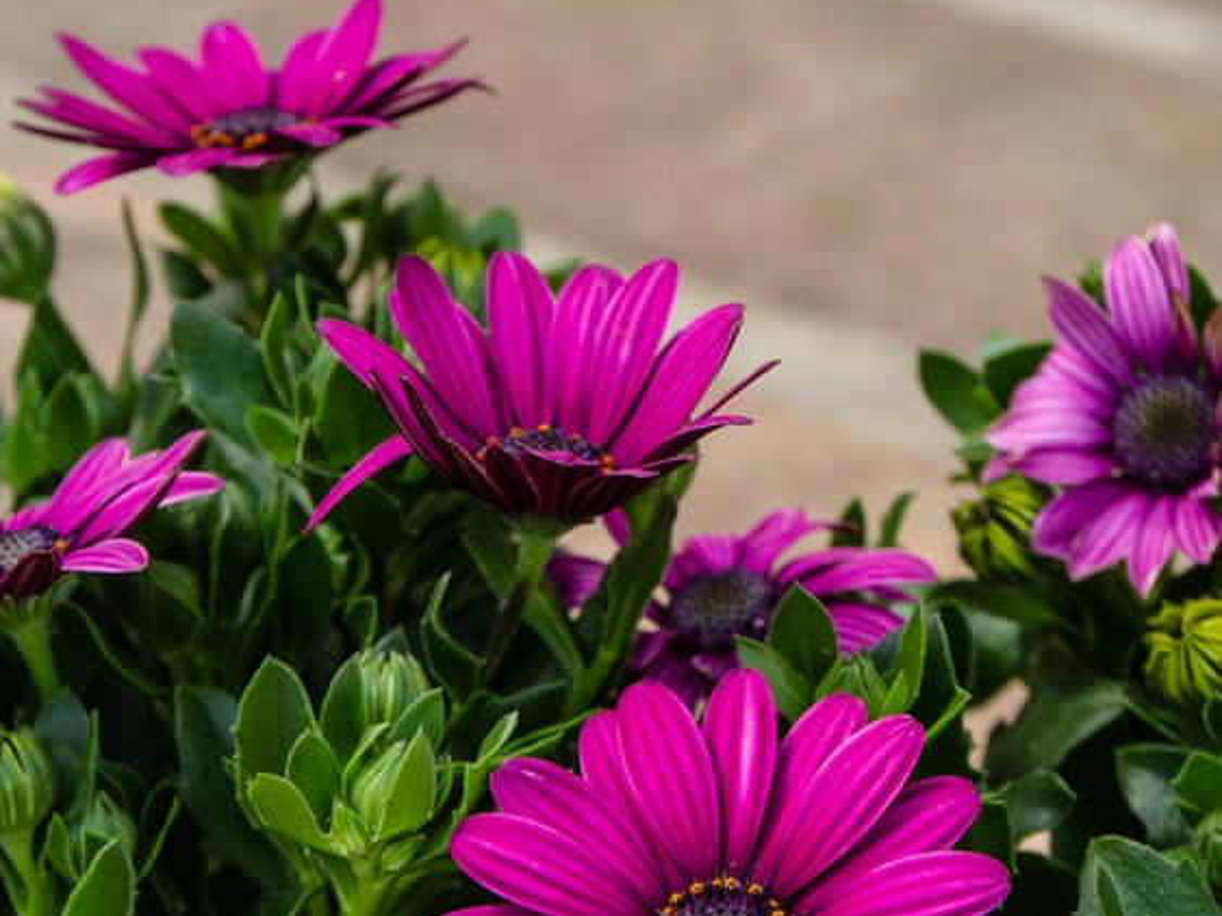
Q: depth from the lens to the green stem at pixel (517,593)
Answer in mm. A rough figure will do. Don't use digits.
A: three hundred fifty-five millimetres
